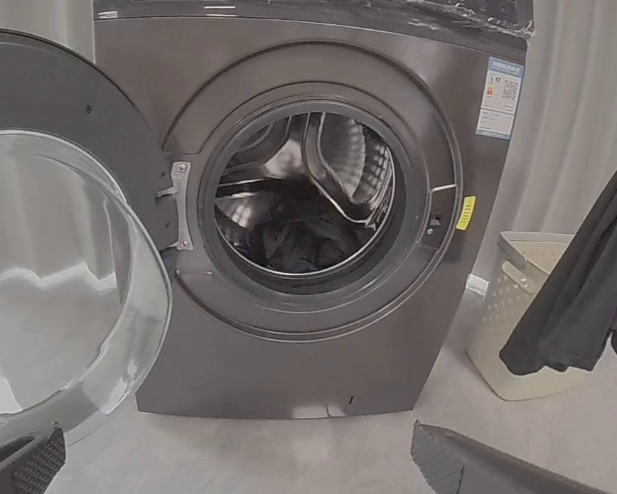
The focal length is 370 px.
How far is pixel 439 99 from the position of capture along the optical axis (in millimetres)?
481

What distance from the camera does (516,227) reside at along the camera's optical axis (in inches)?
50.26

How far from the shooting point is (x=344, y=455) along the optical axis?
2.244ft

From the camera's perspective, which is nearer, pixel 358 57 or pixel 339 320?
pixel 358 57

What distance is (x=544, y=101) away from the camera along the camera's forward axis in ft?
3.547

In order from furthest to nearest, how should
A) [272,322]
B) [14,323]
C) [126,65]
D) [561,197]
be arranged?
[561,197]
[272,322]
[126,65]
[14,323]

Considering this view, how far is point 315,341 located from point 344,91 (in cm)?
40.2

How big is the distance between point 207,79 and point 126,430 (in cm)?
66.1

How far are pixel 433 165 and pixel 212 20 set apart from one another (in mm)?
356

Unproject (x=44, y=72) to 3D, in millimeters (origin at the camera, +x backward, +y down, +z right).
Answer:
(-238, -149, -213)

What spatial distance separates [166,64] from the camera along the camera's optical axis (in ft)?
1.292

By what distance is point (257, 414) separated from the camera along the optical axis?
70.2 centimetres

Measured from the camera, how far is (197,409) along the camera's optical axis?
0.672 meters

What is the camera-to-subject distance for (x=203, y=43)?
39.1cm

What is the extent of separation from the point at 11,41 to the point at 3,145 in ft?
0.280

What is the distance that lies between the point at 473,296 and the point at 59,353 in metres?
1.299

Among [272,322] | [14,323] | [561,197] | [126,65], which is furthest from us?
[561,197]

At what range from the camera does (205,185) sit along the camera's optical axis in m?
0.477

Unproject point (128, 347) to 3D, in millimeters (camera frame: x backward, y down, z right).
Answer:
(-338, 105, -180)

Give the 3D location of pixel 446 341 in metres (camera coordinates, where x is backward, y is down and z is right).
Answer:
(-1.059, 0.271, 0.409)

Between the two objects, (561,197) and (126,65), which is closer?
(126,65)

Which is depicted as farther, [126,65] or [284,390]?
[284,390]

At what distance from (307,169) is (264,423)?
54.2cm
